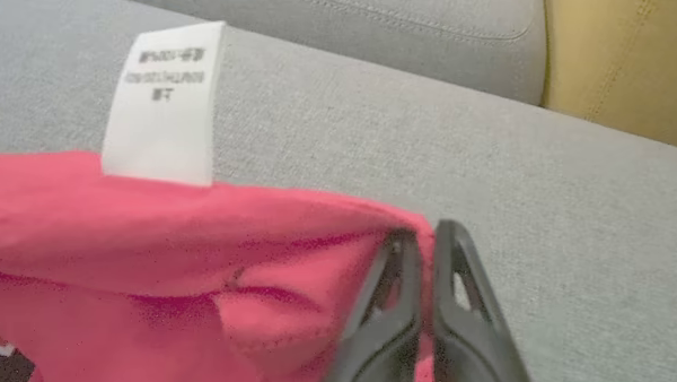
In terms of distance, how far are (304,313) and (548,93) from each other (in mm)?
539

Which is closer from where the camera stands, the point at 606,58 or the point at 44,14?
the point at 44,14

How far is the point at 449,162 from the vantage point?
0.306 metres

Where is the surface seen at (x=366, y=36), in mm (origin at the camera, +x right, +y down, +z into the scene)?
(27, -149, 539)

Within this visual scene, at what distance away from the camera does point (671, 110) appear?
0.461m

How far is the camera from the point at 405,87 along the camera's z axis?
0.373 meters

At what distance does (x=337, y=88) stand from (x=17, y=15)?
206mm

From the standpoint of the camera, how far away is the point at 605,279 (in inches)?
10.03

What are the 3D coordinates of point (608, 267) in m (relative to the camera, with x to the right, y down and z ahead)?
(0.134, 0.038, 0.261)

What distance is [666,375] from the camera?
0.219m

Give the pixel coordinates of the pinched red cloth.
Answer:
[35, 287]

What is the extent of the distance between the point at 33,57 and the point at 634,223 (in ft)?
1.151

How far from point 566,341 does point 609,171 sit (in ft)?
0.482

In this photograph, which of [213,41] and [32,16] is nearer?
[213,41]

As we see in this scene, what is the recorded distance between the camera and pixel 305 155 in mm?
294

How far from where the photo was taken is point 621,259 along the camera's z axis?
26.6cm

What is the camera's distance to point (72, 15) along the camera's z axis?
15.05 inches
